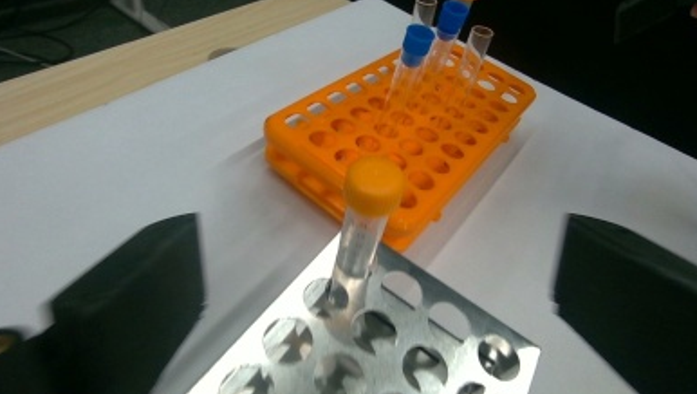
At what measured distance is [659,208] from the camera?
1.211ft

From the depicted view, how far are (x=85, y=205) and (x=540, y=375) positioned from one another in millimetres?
304

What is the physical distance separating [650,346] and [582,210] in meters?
0.316

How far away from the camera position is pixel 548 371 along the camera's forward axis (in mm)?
240

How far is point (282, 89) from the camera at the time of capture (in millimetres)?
368

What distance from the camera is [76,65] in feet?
1.189

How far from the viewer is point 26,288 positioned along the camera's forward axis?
0.206 metres

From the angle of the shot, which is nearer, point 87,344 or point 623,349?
point 87,344

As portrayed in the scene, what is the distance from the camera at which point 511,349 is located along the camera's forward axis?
16.3 centimetres

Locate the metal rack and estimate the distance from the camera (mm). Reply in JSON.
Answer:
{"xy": [466, 387], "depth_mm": 151}

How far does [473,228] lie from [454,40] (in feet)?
0.453

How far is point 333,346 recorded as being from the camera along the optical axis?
0.147m

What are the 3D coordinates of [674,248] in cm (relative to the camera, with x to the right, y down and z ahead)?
(28.1, 4.4, 33.8)

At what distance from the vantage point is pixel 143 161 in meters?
0.279

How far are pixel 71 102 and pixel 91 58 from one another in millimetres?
67

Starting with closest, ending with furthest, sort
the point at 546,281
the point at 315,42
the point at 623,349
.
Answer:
1. the point at 623,349
2. the point at 546,281
3. the point at 315,42

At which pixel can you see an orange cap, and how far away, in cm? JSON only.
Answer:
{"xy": [374, 187], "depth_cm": 13.2}

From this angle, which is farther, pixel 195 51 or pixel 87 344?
pixel 195 51

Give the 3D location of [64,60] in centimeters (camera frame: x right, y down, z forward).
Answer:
(-99.0, -47.5, 134.8)
